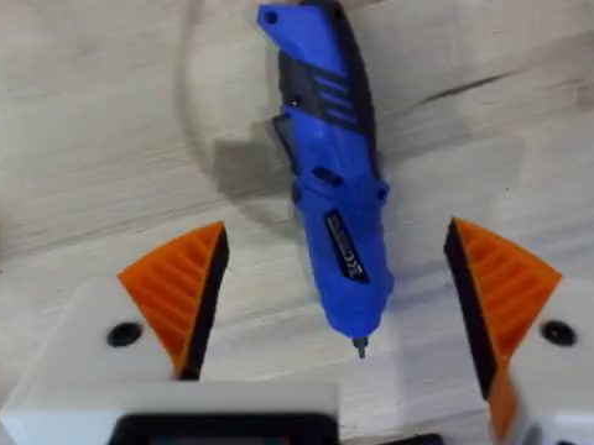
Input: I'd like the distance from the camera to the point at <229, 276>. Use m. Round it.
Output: It's roughly 0.31 metres from the lens.
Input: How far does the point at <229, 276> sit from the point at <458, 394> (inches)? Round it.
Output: I'd say 8 inches.
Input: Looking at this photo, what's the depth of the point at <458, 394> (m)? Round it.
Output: Depth: 0.36 metres.
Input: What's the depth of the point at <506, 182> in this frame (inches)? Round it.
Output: I'd estimate 11 inches.
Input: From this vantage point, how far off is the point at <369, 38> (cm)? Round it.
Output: Around 25 centimetres.
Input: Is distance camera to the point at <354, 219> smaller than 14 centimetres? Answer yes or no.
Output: No.
